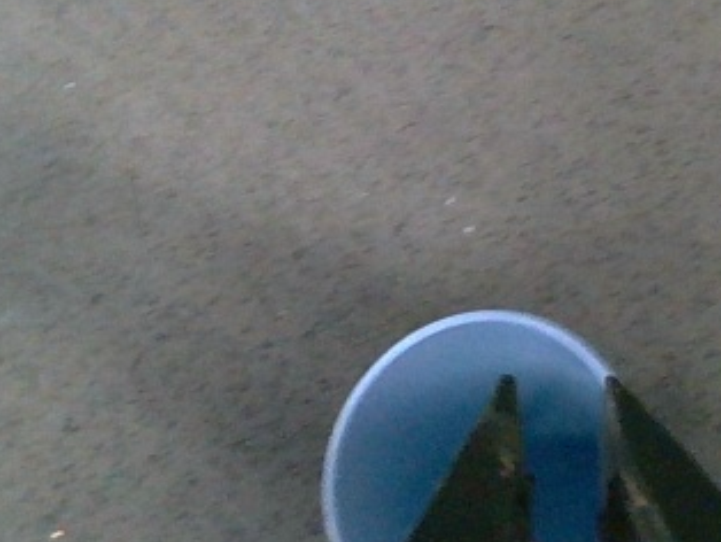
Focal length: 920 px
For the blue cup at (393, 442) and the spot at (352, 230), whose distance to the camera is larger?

The spot at (352, 230) lies farther out.

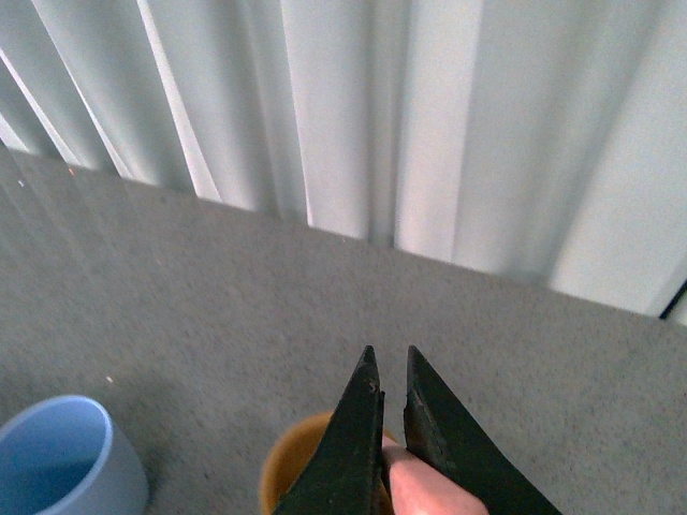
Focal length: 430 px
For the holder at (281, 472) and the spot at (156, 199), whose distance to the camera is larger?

The spot at (156, 199) lies farther out.

